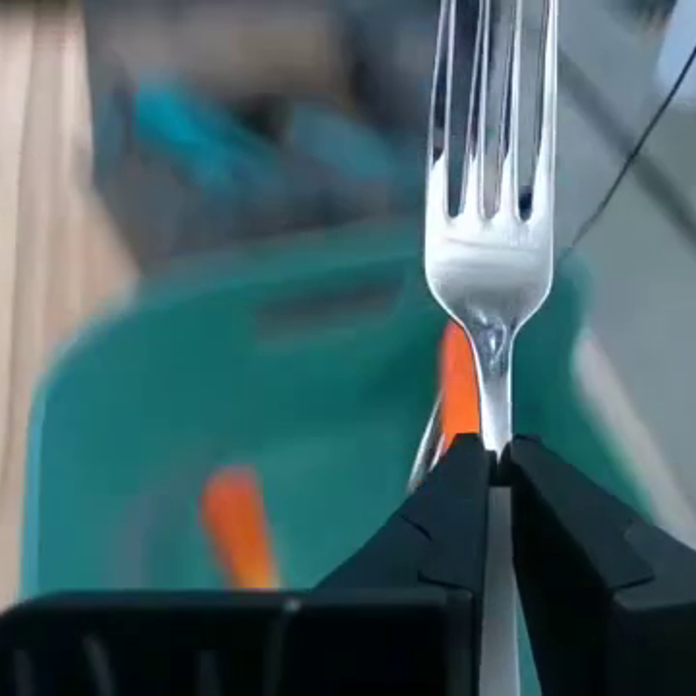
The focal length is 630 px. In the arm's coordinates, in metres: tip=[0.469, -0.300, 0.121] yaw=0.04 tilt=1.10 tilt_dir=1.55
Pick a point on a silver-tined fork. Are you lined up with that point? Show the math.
Silver-tined fork: at (490, 213)
Spot straight below the gripper: (504, 455)
Error right in the image ~ -0.006 m
Error up in the image ~ 0.031 m
Image right, in the arm's axes = (cos(yaw), sin(yaw)) = (cos(0.04), sin(0.04)) = (0.999, 0.040)
Image up, in the arm's axes = (-sin(yaw), cos(yaw)) = (-0.040, 0.999)
Move = error right * image right + error up * image up = -0.006 * (0.999, 0.040) + 0.031 * (-0.040, 0.999) = (-0.007, 0.031) m
Target = tip + move = (0.469, -0.300) + (-0.007, 0.031) = (0.462, -0.269) m
Length of the move = sqrt((-0.007)**2 + 0.031**2) = 0.032 m
Lined up (within 0.02 m)? 0.032 >= 0.02, so no
